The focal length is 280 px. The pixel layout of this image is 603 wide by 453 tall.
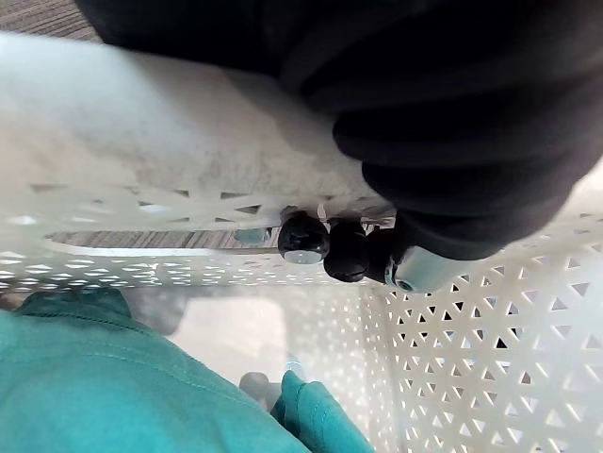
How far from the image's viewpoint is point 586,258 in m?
0.125

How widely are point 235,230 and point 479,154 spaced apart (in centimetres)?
7.9

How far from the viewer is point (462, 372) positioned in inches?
6.59

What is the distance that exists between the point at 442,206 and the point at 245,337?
0.195m

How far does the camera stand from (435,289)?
3.69 inches

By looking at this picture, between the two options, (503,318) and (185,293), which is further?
(185,293)

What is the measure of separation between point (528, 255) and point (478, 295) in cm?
3.5

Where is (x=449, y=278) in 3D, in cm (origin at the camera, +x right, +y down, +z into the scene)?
(4.3, 1.3, 8.6)

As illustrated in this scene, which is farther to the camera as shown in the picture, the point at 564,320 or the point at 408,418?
the point at 408,418

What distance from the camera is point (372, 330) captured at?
23.8 centimetres

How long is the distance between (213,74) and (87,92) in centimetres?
2.0

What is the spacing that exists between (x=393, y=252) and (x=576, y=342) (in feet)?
0.328

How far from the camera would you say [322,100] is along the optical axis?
0.049 meters

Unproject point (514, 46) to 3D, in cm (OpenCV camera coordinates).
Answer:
(2.6, -2.4, 3.6)

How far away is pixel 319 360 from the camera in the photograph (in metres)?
0.224

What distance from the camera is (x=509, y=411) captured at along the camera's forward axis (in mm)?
144

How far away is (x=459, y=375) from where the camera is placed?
0.170 meters

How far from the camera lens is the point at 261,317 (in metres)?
0.225

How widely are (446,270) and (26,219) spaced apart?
0.367 ft

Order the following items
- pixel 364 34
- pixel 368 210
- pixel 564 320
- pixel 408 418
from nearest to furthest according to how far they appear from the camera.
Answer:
1. pixel 364 34
2. pixel 368 210
3. pixel 564 320
4. pixel 408 418

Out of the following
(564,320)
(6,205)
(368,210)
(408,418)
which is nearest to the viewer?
(6,205)

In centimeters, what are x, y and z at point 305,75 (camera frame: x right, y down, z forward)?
(-0.1, -2.6, 4.7)

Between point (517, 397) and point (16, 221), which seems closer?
point (16, 221)
